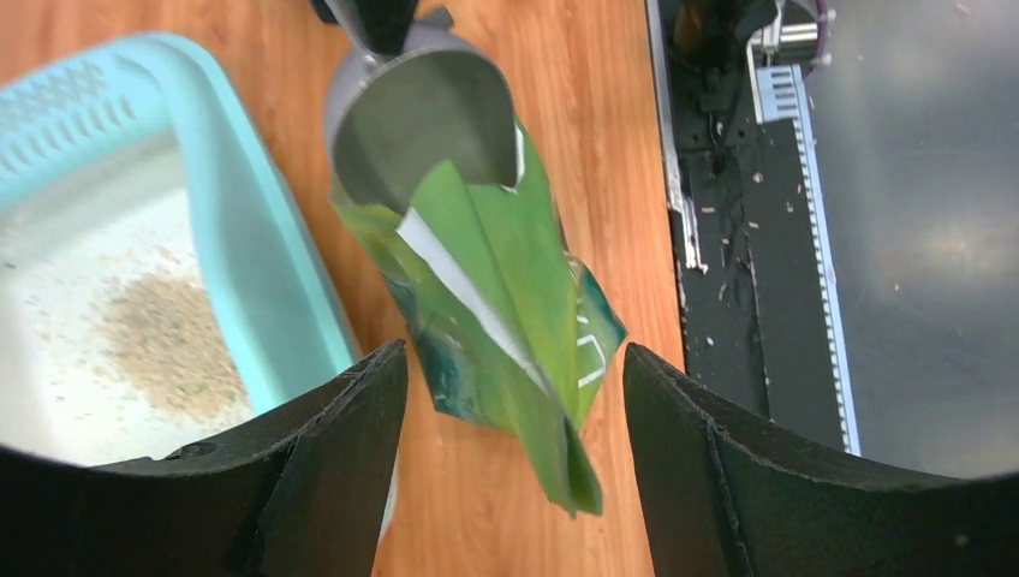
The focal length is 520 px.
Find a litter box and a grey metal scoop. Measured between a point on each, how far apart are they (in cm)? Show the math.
Litter box: at (160, 255), depth ~ 48.9 cm
Grey metal scoop: at (418, 101), depth ~ 19.2 cm
Offset across the image ~ 30.5 cm
Depth offset = 48.9 - 19.2 = 29.7 cm
Straight-line distance = sqrt(offset across the image**2 + depth offset**2) = sqrt(30.5**2 + 29.7**2) = 42.6 cm
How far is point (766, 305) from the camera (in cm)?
43.6
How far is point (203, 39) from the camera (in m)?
0.523
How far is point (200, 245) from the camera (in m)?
0.320
